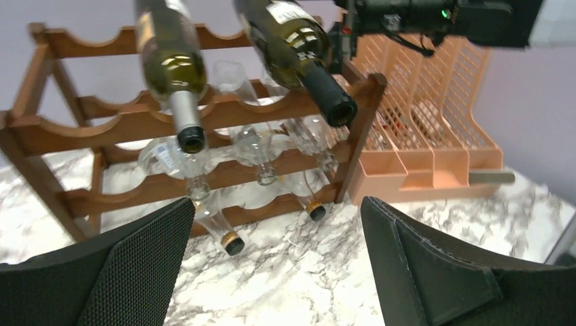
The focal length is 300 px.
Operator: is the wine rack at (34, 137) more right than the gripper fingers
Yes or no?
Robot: No
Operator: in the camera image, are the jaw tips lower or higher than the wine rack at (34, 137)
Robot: Lower
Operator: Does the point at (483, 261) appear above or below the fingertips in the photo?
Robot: Below
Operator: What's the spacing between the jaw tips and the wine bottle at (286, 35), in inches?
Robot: 8
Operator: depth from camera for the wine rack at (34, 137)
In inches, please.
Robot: 11
